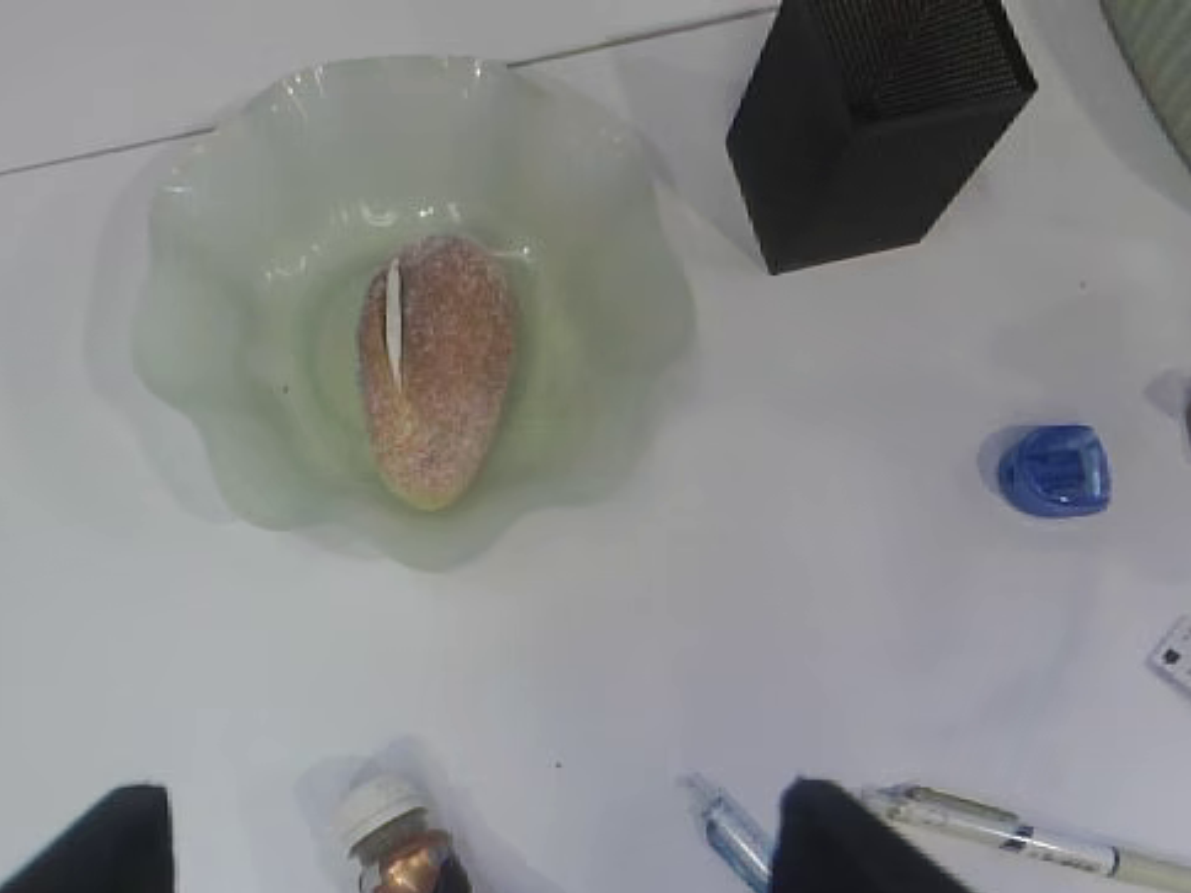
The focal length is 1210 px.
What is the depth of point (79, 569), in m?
0.494
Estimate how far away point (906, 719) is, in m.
0.483
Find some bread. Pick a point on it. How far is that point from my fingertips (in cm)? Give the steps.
Where the fingertips would meet: pixel (472, 867), depth ≈ 12.0 cm
Bread: pixel (434, 387), depth ≈ 45.6 cm
Forward = object depth - fingertip depth = 45.6 - 12.0 = 33.6 cm
Right of the fingertips ≈ -0.8 cm
Down from the fingertips ≈ -9.3 cm
Distance = √(forward² + right² + down²) = √(33.6² + (-0.8)² + (-9.3)²) = 34.9 cm
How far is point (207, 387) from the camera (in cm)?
47.9
